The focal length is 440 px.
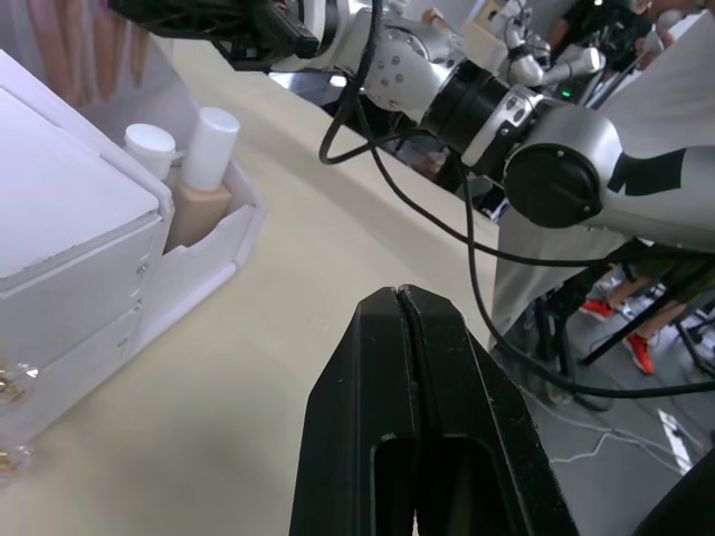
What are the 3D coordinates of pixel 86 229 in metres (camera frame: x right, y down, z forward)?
(-0.095, -0.013, 0.153)

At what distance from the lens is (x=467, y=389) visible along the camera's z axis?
6.3 cm

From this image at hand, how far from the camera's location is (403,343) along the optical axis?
70mm

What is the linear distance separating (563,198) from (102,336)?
0.294m

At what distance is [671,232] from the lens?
1.018 feet

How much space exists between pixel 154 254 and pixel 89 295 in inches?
1.27

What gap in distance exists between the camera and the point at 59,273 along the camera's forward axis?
0.140 meters

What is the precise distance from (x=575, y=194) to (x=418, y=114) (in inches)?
5.01

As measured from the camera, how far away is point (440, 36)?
321mm

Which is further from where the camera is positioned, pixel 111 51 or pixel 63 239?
pixel 111 51

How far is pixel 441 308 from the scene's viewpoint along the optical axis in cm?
8.0

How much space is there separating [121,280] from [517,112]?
0.905 ft

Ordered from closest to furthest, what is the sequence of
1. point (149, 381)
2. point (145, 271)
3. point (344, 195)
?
point (145, 271)
point (149, 381)
point (344, 195)

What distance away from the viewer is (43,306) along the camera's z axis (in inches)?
5.60

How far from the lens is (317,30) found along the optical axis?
0.293 m

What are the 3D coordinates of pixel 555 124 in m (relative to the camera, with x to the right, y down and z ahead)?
(0.137, -0.098, 0.303)

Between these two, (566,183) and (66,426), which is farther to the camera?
(566,183)

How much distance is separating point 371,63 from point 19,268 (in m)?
0.253

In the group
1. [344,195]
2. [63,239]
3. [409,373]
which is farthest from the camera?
[344,195]

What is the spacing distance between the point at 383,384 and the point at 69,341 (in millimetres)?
157

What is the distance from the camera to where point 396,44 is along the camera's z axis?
0.311m

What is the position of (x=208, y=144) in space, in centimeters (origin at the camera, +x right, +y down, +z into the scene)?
(-8.4, -6.8, 24.7)

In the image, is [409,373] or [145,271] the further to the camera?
[145,271]
